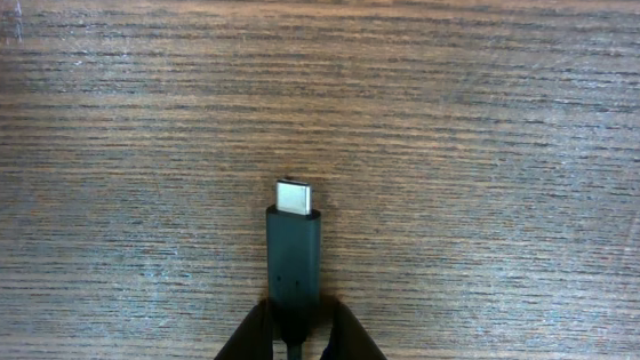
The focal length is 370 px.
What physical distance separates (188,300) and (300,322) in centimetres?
2.9

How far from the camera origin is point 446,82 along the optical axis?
0.259 feet

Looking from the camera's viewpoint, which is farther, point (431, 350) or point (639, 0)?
point (431, 350)

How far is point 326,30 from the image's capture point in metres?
0.075

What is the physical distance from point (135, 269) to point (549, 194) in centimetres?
10.1

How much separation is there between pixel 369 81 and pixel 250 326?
57 mm

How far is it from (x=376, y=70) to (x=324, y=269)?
48 mm

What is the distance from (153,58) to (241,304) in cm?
6.2

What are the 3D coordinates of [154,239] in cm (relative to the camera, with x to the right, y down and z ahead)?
(-4.0, 1.4, 8.7)

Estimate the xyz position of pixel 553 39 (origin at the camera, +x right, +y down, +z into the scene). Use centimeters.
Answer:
(4.7, -2.8, 7.7)

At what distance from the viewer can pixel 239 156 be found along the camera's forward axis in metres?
0.082

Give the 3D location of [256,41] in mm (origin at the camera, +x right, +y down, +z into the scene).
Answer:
(-13, -28, 75)

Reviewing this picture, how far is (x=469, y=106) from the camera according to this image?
81mm

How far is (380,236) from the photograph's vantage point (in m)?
0.089

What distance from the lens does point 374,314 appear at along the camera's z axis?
0.316 feet

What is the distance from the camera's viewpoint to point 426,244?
0.090m

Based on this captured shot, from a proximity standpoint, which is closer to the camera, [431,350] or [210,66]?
[210,66]

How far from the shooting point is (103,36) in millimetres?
73

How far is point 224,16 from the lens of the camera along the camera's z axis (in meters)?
0.073
